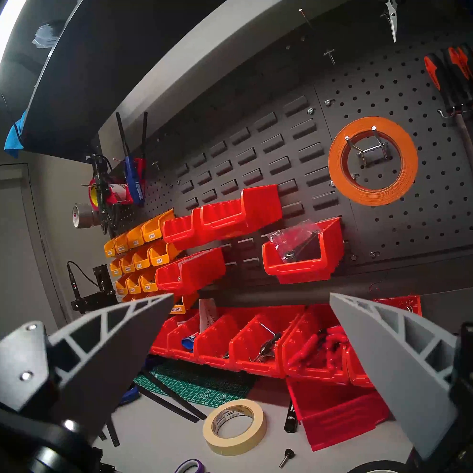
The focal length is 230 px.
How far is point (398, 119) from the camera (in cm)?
36.4
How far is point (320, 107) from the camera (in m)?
0.432
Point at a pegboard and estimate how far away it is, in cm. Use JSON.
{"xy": [254, 130], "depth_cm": 51.5}
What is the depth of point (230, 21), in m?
0.603
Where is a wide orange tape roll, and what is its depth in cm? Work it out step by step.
Location: (361, 128)
Endpoints: (328, 161), (417, 161)
Size in pixels = 417 − 328 = 89 px
Real size ≈ 11.4 cm
Depth = focal length × real size / size in pixels = 230 × 11.4 / 89 = 29.5 cm
